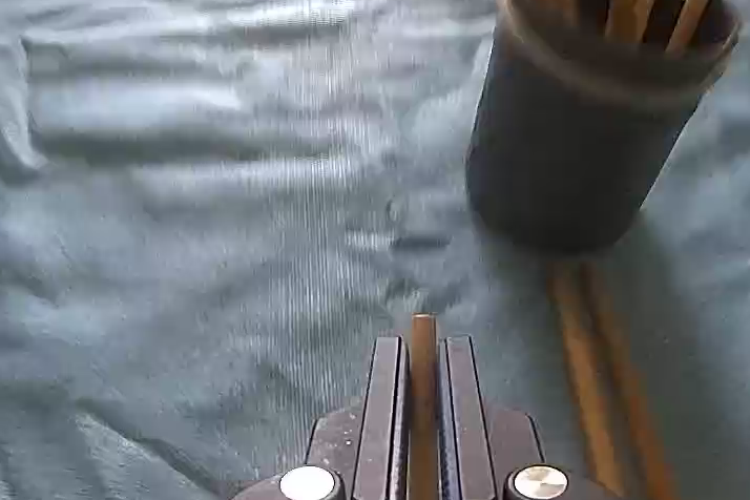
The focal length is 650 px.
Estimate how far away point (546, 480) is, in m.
0.081
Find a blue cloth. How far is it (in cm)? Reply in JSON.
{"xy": [127, 202], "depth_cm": 24.4}
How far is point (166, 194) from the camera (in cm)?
24.9
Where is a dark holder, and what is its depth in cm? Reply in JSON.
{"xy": [583, 117], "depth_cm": 19.6}
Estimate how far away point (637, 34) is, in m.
0.225
